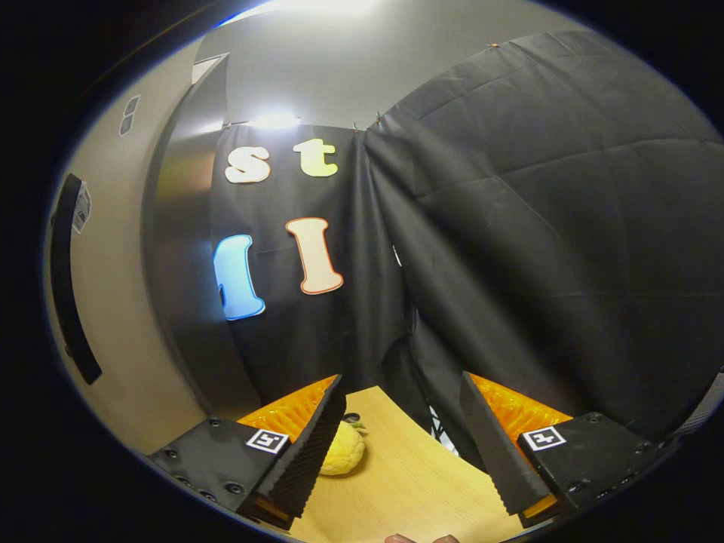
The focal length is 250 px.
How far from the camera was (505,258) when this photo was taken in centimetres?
52.8

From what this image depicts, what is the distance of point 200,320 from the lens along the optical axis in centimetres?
33.9

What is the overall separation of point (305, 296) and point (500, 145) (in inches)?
31.13

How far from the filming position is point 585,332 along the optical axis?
34.8 centimetres

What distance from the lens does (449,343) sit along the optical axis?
0.748 metres

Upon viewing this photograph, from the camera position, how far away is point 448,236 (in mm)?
710

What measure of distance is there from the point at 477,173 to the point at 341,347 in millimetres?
795

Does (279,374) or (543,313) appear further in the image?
(279,374)

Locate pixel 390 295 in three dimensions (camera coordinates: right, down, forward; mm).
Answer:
(111, 107, 944)

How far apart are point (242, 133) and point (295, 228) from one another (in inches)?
22.50

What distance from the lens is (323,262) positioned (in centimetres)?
85.7

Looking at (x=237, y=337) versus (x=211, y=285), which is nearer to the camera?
(x=211, y=285)

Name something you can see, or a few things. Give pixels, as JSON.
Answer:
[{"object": "wooden table", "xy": [408, 490]}, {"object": "yellow lumpy fruit", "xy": [342, 458]}]

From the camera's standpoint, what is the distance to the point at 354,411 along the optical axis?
629 mm

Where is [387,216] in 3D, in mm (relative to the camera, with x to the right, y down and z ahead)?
(99, -259, 960)

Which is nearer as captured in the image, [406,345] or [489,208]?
[489,208]

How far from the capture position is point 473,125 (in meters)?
0.530

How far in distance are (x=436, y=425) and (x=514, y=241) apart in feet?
3.235
